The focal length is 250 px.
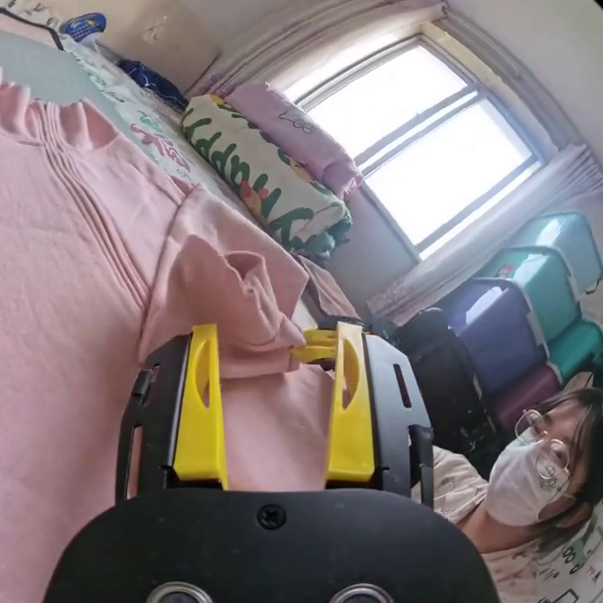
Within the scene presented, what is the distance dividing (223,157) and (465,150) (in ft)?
5.235

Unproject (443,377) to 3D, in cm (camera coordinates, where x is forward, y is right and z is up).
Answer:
(81.5, 51.7, -26.4)

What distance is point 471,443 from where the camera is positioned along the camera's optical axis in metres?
0.818

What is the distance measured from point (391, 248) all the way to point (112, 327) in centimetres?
139.0

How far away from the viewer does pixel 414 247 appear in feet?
4.352

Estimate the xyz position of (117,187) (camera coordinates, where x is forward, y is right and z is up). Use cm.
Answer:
(21.9, -20.0, 13.0)

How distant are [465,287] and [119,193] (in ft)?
4.293

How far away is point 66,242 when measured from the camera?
4.83 inches

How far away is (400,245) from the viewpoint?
133.0 cm

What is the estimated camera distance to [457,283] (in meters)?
1.138

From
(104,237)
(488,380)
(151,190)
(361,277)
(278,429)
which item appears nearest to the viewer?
(104,237)

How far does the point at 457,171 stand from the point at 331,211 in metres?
1.219

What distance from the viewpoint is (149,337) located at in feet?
0.481

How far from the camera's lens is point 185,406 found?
2.86 inches

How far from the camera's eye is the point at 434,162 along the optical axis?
142.8 centimetres

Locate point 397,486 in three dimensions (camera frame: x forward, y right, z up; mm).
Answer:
(54, 27, -49)

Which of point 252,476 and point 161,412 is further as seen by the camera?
point 252,476

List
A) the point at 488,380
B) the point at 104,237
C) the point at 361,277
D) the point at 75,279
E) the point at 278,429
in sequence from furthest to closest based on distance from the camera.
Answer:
the point at 361,277, the point at 488,380, the point at 278,429, the point at 104,237, the point at 75,279

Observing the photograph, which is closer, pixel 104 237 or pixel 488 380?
pixel 104 237

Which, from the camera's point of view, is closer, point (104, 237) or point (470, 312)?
point (104, 237)

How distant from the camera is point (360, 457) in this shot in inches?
2.47

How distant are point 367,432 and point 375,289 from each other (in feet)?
4.410

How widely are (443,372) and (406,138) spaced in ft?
4.868
